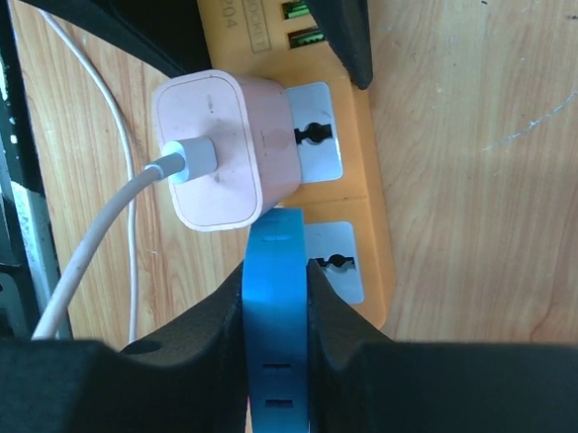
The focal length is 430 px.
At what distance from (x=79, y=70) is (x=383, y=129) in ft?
0.474

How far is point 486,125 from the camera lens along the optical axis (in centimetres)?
16.1

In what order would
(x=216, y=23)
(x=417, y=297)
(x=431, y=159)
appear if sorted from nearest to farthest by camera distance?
(x=216, y=23) < (x=431, y=159) < (x=417, y=297)

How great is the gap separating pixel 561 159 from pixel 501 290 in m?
0.059

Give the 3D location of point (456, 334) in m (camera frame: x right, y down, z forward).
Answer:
(0.077, 0.054, 0.192)

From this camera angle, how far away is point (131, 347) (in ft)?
0.244

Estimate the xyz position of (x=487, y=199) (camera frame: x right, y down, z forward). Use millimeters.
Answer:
(80, -7, 170)

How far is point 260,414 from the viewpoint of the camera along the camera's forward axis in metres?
0.113

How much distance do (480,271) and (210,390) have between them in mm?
149

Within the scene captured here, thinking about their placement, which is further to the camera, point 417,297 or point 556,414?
point 417,297

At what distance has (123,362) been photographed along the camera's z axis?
0.040 metres

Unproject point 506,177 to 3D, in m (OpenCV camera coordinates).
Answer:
(0.086, -0.015, 0.165)

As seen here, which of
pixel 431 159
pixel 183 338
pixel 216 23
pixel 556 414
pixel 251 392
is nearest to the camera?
pixel 556 414

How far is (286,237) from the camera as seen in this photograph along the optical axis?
121 mm

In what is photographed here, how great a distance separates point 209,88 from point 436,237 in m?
0.118

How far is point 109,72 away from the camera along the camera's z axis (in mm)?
197

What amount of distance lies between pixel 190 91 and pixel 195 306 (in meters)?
0.055

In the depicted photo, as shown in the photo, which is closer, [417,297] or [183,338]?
[183,338]

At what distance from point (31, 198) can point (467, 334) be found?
0.780ft

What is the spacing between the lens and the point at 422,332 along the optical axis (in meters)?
0.197

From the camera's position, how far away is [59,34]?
0.195 meters

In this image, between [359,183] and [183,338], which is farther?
[359,183]

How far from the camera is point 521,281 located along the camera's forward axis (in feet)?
0.579
